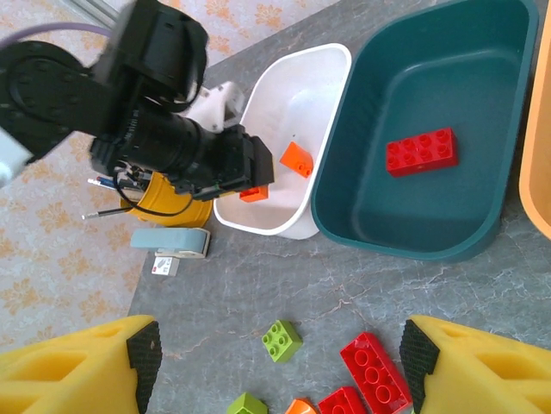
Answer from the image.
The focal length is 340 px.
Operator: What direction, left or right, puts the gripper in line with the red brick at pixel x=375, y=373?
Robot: right
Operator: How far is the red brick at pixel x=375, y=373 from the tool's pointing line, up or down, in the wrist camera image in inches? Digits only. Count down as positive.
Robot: 7.3
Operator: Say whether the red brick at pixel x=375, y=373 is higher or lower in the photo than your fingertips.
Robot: lower
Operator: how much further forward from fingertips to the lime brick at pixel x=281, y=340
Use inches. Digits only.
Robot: 7.4
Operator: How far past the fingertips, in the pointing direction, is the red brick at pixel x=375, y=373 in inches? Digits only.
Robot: 5.0
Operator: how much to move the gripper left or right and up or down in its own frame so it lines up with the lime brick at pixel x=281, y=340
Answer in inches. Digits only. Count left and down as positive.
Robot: (-0.1, 8.4)
